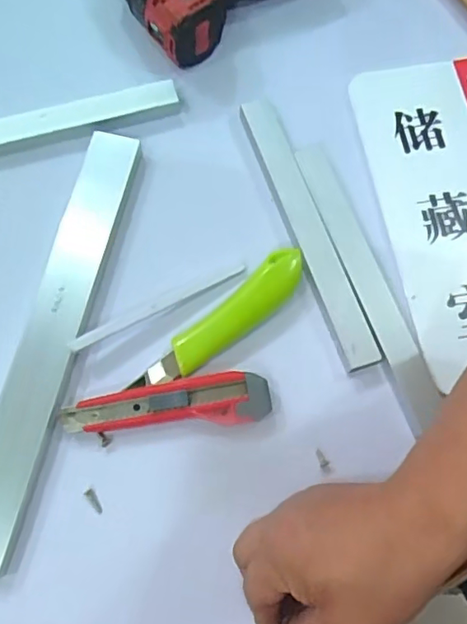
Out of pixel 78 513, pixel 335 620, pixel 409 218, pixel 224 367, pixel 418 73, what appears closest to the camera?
pixel 335 620

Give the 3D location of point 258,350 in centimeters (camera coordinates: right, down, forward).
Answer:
(1.9, 3.1, 42.1)

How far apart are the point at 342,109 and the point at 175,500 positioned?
1.189ft

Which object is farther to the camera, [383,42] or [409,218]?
[383,42]

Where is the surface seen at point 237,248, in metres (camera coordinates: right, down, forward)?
(0.003, -0.054, 0.479)

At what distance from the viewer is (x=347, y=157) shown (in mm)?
482

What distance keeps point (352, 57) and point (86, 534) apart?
464mm

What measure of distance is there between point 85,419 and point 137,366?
0.06 metres

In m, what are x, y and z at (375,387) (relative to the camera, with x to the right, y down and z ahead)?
(0.106, 0.057, 0.411)

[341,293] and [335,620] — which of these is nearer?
[335,620]

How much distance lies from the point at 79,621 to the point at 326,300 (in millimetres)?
294

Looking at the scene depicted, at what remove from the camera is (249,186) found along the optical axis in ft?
1.56

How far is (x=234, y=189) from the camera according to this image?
1.566ft

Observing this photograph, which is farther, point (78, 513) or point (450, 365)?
point (450, 365)

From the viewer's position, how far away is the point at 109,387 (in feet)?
1.34

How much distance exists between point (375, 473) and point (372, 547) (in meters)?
0.11

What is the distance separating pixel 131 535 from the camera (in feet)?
1.23

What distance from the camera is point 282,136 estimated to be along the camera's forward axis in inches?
18.94

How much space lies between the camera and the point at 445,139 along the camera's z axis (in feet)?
1.61

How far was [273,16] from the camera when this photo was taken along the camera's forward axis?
0.53 m

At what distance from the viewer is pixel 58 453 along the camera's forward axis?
0.39m

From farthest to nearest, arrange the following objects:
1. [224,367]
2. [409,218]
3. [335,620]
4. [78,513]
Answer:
[409,218]
[224,367]
[78,513]
[335,620]

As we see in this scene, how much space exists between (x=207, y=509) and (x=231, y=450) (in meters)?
0.04
